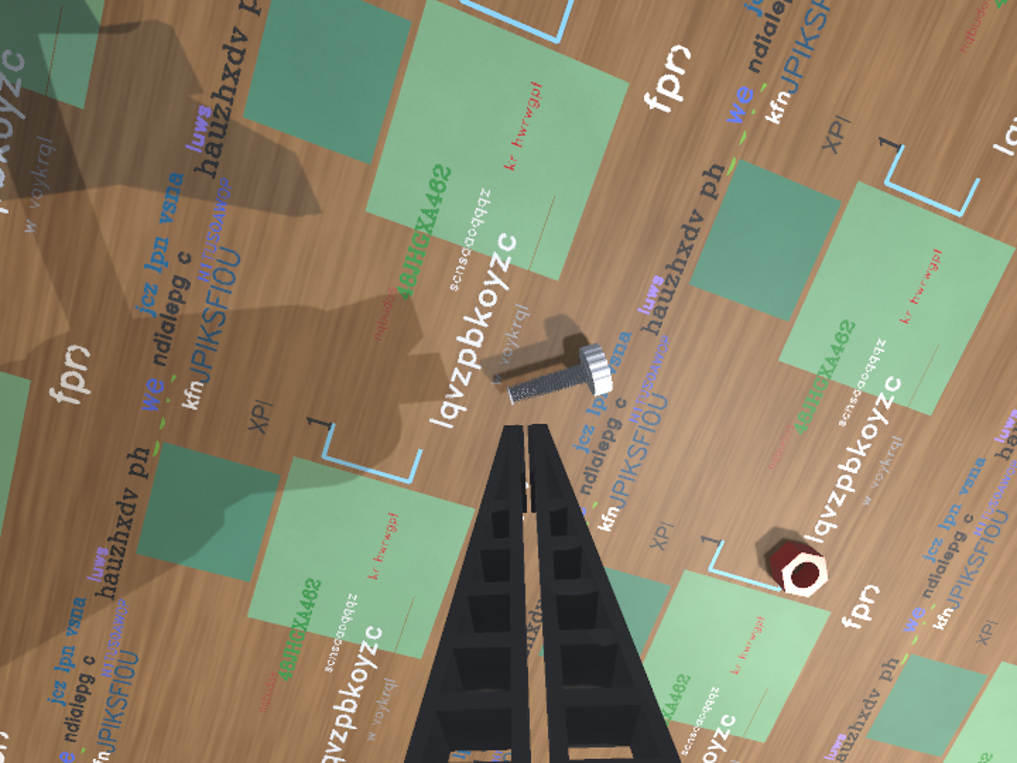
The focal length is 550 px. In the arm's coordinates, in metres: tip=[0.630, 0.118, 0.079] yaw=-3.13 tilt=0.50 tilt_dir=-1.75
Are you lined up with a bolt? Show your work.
Bolt: pixel (586, 370)
Spot straight below the gripper: (501, 375)
Error right in the picture ≈ 0.031 m
Error up in the picture ≈ 0.002 m
Picture right, in the arm's axes = (cos(yaw), sin(yaw)) = (cos(-3.13), sin(-3.13)) = (-1.000, -0.012)
Picture up, in the arm's axes = (-sin(yaw), cos(yaw)) = (0.012, -1.000)
Move = error right * picture right + error up * picture up = 0.031 * (-1.000, -0.012) + 0.002 * (0.012, -1.000) = (-0.031, -0.002) m
Target = tip + move = (0.630, 0.118) + (-0.031, -0.002) = (0.599, 0.116) m
Distance to move = sqrt((-0.031)^2 + (-0.002)^2) = 0.031 m
Lined up (within 0.02 m)? 0.031 >= 0.02, so no
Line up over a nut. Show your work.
Nut: pixel (805, 575)
Spot straight below the gripper: (501, 375)
Error right in the picture ≈ 0.129 m
Error up in the picture ≈ -0.099 m
Picture right, in the arm's axes = (cos(yaw), sin(yaw)) = (cos(-3.13), sin(-3.13)) = (-1.000, -0.012)
Picture up, in the arm's axes = (-sin(yaw), cos(yaw)) = (0.012, -1.000)
Move = error right * picture right + error up * picture up = 0.129 * (-1.000, -0.012) + (-0.099) * (0.012, -1.000) = (-0.130, 0.097) m
Target = tip + move = (0.630, 0.118) + (-0.130, 0.097) = (0.500, 0.215) m
Distance to move = sqrt((-0.130)^2 + 0.097^2) = 0.162 m
Lined up before the move (within 0.02 m)? 0.162 >= 0.02, so no
